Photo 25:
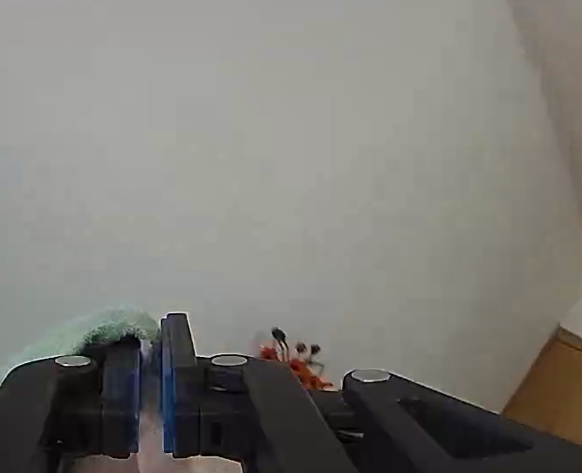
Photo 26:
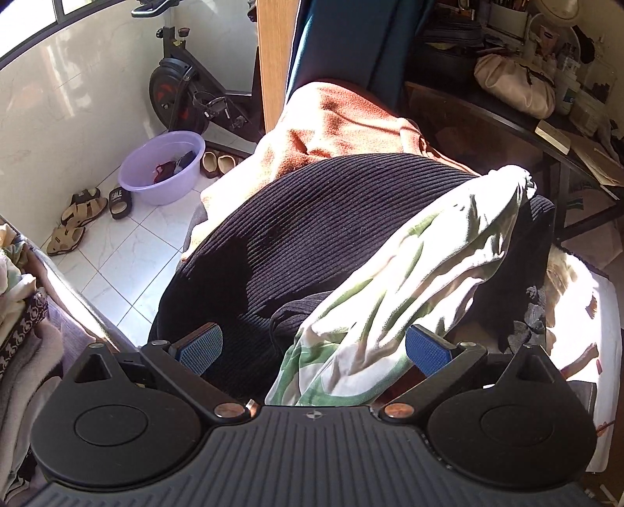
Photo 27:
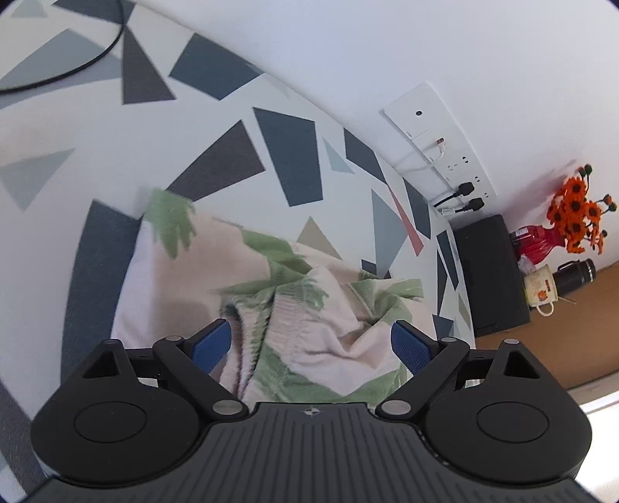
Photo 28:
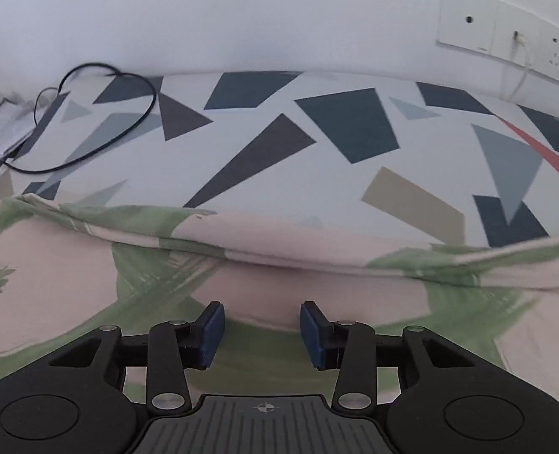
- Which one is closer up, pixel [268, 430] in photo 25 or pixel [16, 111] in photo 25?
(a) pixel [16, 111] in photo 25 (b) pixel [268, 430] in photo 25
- (b) pixel [268, 430] in photo 25
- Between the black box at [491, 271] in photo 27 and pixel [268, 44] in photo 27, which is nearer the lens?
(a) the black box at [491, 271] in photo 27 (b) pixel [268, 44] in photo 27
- (b) pixel [268, 44] in photo 27
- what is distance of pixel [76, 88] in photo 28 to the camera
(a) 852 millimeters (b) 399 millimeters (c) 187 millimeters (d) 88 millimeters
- (b) 399 millimeters
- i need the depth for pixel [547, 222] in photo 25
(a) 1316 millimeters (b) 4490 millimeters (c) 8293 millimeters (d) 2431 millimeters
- (d) 2431 millimeters
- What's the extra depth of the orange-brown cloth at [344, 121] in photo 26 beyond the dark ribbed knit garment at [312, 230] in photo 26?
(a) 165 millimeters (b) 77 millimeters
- (b) 77 millimeters
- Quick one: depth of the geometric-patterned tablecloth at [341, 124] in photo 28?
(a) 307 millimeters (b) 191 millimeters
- (a) 307 millimeters
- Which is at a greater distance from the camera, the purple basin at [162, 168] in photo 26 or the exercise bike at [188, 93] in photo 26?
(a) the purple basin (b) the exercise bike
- (a) the purple basin
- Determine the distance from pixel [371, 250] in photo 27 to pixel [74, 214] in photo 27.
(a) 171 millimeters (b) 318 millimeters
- (b) 318 millimeters
